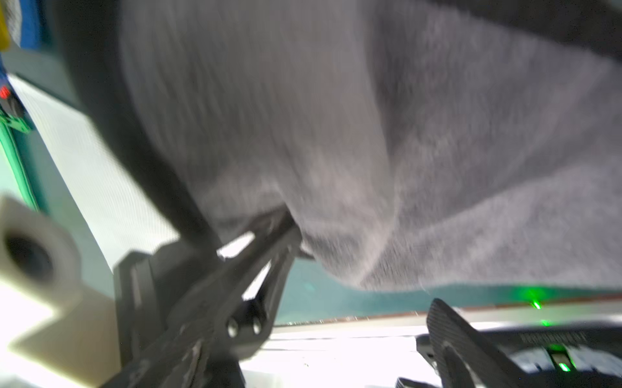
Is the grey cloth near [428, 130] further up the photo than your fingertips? Yes.
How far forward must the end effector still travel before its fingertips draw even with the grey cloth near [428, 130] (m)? Looks like 0.040 metres.
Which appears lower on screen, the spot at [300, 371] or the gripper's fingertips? In the image, the spot at [300, 371] appears lower than the gripper's fingertips.
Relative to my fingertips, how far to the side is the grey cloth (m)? It comes to 0.049 metres to the right.
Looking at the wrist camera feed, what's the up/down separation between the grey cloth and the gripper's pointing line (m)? I'd say 0.067 metres up.
